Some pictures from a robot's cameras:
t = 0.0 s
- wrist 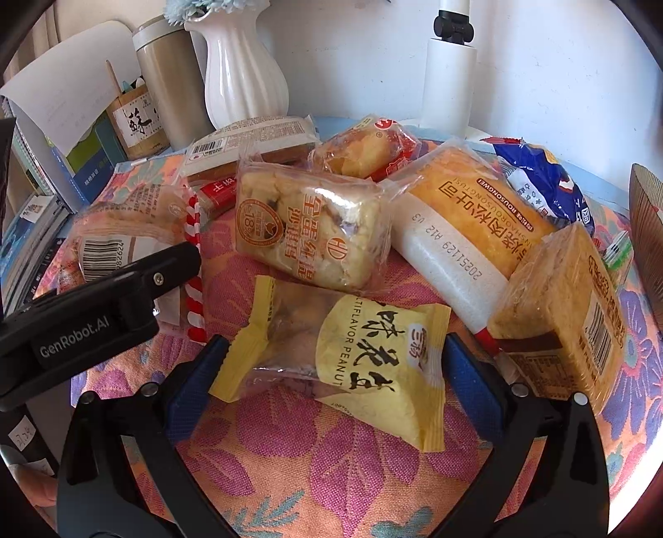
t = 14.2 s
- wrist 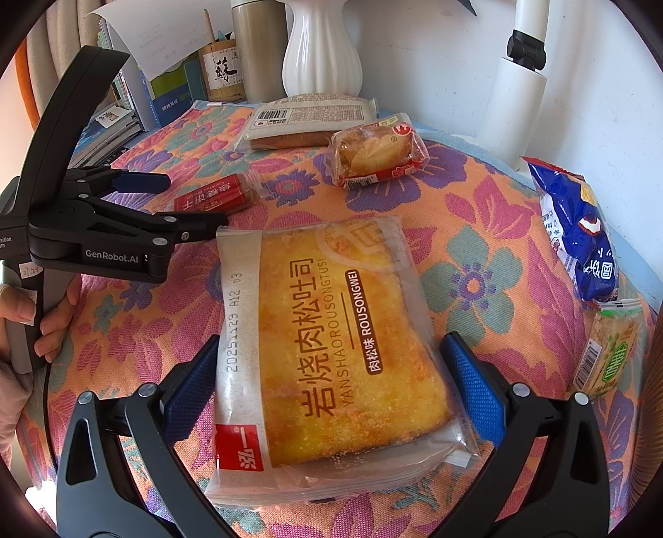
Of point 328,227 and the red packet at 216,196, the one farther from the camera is the red packet at 216,196.
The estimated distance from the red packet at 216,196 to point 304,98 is 0.150 m.
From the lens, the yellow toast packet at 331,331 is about 0.092 m away.
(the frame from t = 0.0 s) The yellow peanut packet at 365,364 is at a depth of 0.083 m.
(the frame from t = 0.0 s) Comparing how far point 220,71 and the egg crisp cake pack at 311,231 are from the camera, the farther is point 220,71.
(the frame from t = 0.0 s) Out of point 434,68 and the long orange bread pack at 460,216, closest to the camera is the long orange bread pack at 460,216.
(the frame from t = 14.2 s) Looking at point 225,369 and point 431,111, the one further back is point 431,111.
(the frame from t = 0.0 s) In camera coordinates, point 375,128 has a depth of 0.140 m.
